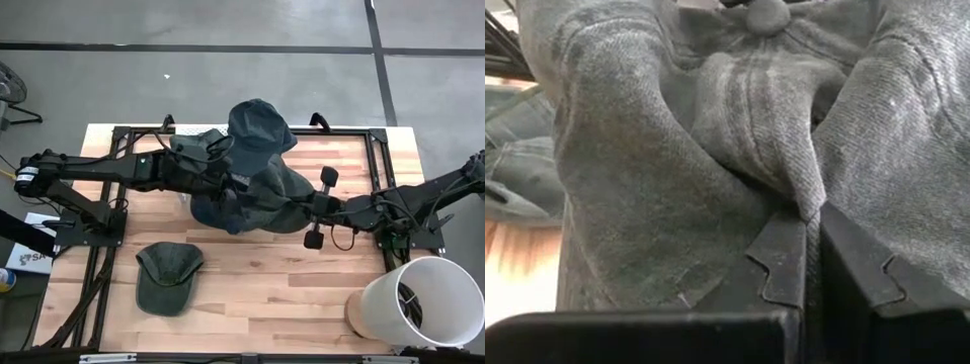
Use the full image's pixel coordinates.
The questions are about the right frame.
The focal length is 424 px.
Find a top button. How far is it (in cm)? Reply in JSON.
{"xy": [764, 12], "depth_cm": 13.6}
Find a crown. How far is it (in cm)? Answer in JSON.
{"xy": [797, 189], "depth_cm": 9.7}
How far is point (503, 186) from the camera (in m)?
0.393
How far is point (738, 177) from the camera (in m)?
0.110
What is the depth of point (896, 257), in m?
0.073
